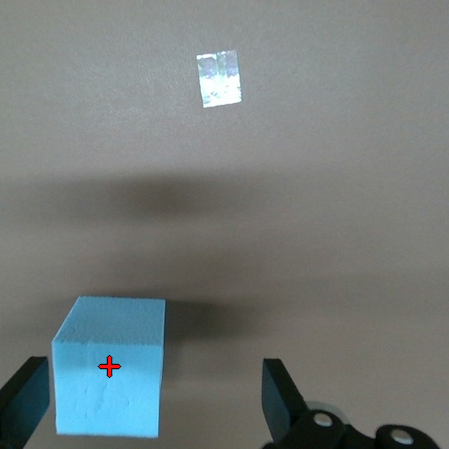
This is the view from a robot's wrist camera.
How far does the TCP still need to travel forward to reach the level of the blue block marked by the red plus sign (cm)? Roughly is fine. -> roughly 4 centimeters
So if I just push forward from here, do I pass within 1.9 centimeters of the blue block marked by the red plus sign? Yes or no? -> no
